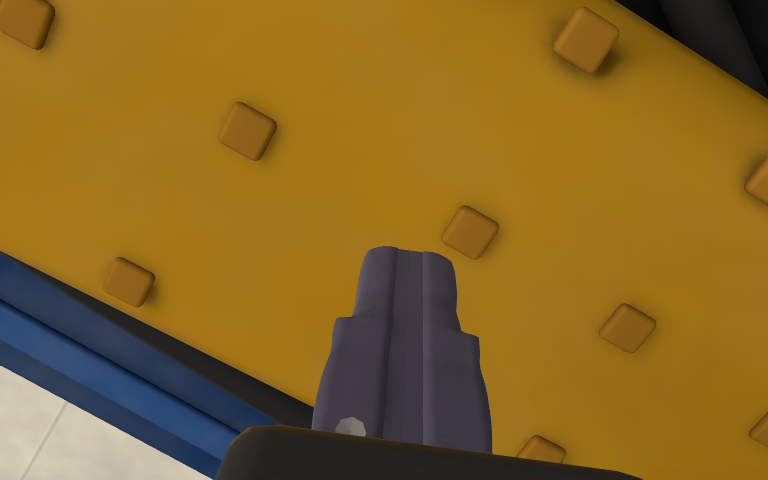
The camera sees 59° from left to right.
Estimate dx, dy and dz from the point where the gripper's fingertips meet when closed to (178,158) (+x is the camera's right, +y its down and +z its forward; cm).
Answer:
(-7.5, -3.8, 6.5)

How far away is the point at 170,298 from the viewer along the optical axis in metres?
0.255

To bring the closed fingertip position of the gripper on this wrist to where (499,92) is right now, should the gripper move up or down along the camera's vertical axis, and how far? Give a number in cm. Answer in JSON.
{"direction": "up", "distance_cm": 5.7}

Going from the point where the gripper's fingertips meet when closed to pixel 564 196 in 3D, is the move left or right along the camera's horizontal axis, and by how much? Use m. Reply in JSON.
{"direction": "right", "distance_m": 0.056}

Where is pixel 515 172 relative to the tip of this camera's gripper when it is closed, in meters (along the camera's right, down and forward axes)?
(0.039, -0.033, 0.061)

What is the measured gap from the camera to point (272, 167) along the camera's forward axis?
9.18 inches

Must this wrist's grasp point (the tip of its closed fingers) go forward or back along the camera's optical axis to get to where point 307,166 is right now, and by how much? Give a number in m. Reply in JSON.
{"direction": "forward", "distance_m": 0.064}

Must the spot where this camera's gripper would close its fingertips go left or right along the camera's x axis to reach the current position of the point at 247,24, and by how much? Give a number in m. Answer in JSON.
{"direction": "left", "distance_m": 0.048}

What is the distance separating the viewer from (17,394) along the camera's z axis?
1.323 m

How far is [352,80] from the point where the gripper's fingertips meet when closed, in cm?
8.2

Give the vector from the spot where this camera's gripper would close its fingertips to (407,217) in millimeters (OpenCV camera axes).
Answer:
(3, -18, 69)

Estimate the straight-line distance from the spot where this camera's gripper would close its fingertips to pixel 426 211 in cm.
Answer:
7.1

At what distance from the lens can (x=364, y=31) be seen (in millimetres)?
215

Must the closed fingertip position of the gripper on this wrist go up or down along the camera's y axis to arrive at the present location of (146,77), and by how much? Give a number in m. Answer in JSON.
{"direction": "up", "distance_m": 0.063}

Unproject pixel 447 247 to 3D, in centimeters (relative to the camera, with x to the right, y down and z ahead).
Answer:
(2.2, 0.3, 24.1)

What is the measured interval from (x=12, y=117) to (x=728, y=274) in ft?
0.825

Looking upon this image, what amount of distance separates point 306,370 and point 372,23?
0.430 feet

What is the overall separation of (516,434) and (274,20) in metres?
0.177

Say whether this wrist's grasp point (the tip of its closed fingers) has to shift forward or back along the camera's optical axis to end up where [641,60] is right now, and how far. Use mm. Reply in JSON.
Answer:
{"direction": "forward", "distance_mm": 55}

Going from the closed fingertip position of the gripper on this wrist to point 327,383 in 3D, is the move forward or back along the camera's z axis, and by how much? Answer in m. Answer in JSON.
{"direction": "back", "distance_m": 0.059}
